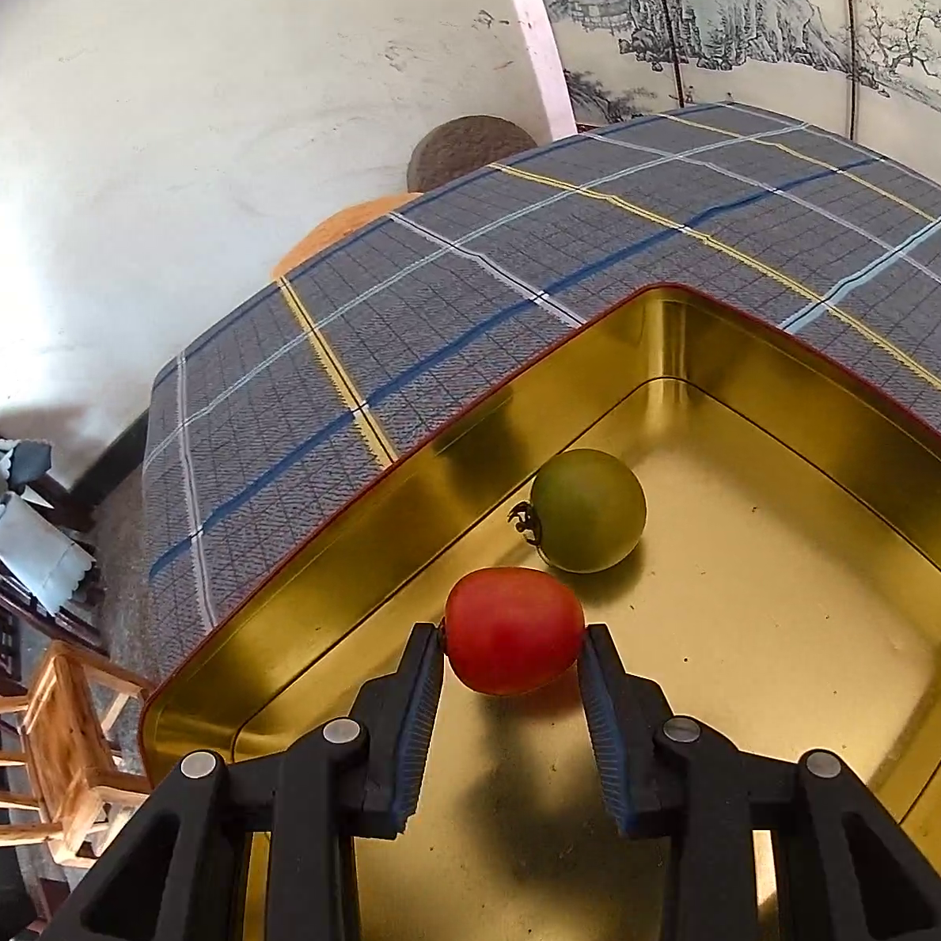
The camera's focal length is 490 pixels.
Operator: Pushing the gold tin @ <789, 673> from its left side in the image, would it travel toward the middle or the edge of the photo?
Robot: The edge
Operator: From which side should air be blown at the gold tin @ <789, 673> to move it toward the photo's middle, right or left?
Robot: Right
